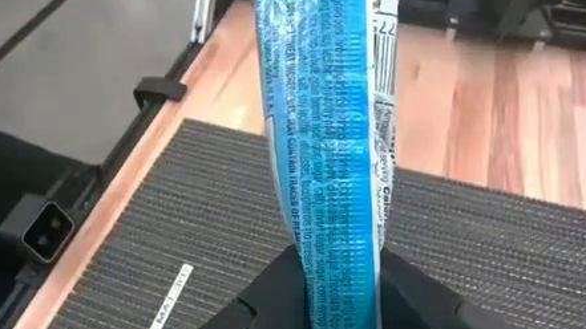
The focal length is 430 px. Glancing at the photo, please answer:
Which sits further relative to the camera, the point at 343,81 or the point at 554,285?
the point at 554,285

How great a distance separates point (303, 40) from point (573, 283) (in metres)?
0.383

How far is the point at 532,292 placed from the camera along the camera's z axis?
36.0cm

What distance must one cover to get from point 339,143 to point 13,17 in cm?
259.7

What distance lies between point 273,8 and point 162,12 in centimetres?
69.0

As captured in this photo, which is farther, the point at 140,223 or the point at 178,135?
the point at 178,135

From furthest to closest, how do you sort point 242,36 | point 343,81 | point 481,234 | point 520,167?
point 242,36, point 520,167, point 481,234, point 343,81

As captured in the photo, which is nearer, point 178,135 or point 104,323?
point 104,323

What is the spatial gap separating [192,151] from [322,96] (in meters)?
0.397

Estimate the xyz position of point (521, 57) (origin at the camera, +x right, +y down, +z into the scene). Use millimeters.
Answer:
(291, -136, 556)

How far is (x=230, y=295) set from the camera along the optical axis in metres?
0.366

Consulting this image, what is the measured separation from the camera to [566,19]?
1.892 feet

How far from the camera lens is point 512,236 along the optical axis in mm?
394

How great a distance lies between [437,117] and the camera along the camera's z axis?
0.494 m

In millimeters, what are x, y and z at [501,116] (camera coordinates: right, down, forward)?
(237, -55, 493)

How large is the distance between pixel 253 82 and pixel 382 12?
1.482 feet

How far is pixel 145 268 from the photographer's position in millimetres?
384

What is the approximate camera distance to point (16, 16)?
217.0 cm

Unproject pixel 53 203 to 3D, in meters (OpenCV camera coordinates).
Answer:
(-0.209, 0.034, 0.375)

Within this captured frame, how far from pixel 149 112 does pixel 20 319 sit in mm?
255

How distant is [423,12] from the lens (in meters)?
0.597

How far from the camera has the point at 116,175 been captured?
0.453 metres

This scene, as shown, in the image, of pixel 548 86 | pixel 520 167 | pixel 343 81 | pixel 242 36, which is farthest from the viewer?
pixel 242 36
